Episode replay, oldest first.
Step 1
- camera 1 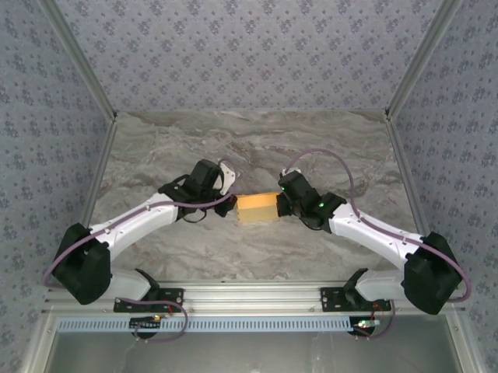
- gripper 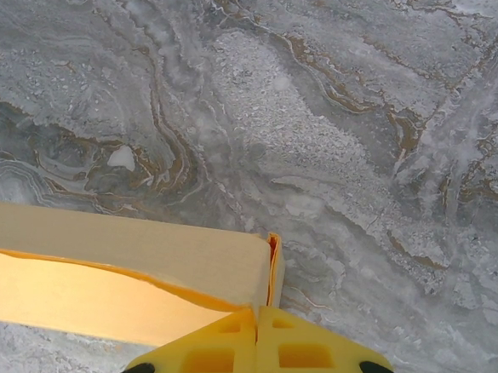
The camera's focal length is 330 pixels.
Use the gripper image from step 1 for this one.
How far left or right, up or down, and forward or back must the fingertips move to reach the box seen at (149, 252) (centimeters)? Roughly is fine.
left 3 cm; up 1 cm; forward 2 cm
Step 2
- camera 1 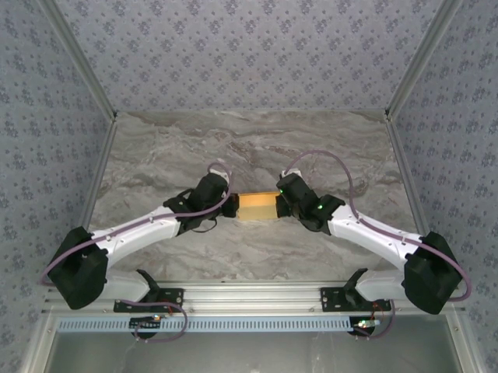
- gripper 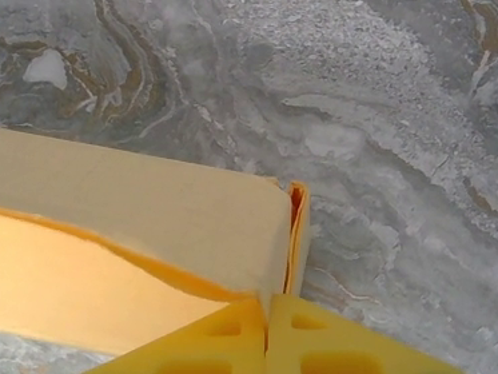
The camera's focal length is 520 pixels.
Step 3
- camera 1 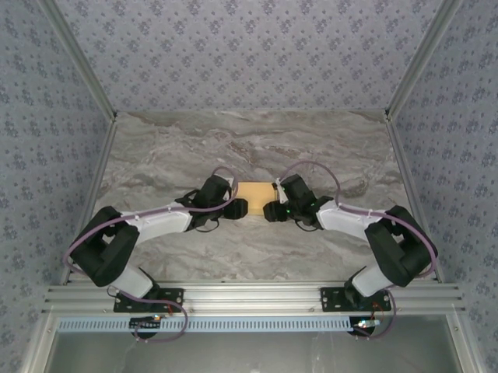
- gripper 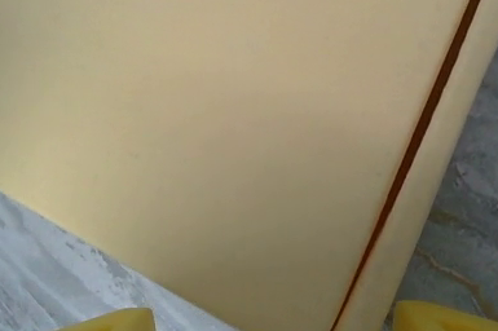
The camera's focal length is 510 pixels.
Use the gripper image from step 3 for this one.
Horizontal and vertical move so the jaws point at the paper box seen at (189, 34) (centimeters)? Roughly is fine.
left 2 cm; up 5 cm
